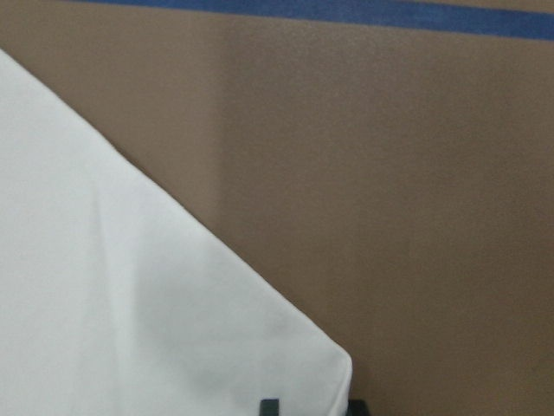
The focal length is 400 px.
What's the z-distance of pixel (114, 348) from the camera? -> 0.164 m
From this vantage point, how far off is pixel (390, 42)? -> 0.158 m
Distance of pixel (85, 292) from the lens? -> 0.164 m
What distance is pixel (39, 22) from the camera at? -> 0.166 m
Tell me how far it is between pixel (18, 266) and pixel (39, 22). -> 0.102 m
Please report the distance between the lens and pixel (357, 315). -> 0.160 m
